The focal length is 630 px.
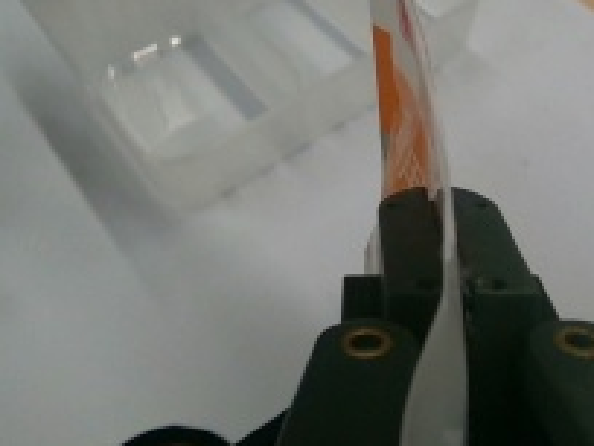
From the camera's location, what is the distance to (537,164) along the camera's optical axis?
343 mm

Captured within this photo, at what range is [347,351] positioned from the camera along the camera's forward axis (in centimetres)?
7.3

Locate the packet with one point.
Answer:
(403, 129)

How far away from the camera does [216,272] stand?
1.074 ft

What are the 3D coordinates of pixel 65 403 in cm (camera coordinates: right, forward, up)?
(-10.3, 30.1, -8.1)

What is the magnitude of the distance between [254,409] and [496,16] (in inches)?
11.70

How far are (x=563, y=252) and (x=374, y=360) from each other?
0.27m

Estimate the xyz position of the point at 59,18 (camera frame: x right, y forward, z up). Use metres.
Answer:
(-0.129, 0.363, 0.113)

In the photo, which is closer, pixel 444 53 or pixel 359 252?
pixel 359 252

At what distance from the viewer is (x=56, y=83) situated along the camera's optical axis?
0.41 metres

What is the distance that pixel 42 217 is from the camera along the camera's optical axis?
14.03 inches

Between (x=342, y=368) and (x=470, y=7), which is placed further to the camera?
(x=470, y=7)

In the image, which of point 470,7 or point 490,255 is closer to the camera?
point 490,255

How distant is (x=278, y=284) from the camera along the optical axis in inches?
12.61

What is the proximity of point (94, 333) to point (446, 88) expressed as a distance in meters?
0.24

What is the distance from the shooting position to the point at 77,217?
354 mm

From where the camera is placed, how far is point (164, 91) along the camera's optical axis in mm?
398

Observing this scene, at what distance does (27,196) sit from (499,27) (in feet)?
1.00
